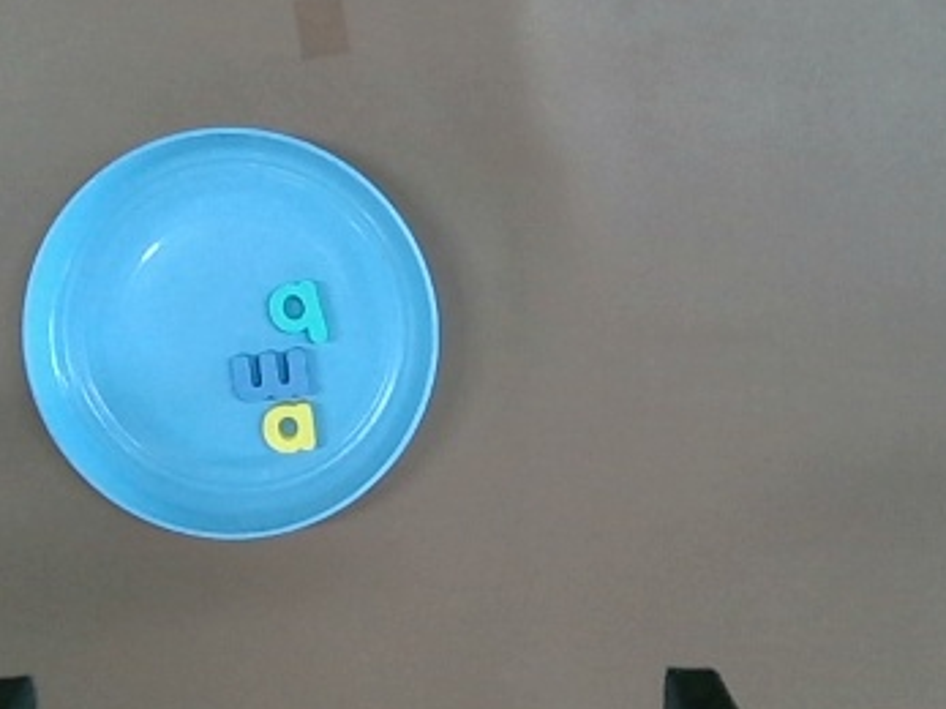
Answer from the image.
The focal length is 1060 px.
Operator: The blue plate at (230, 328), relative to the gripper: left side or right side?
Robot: left
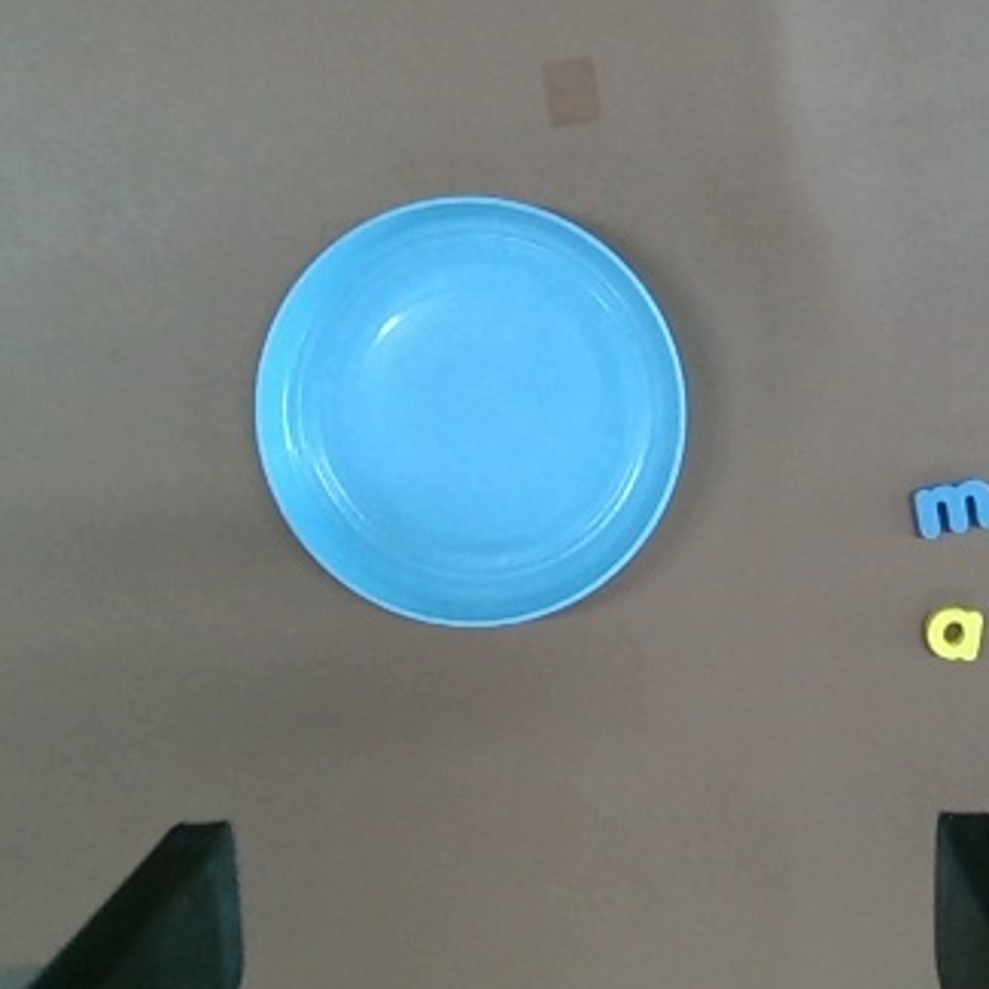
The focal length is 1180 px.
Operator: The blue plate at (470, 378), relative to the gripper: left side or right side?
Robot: left
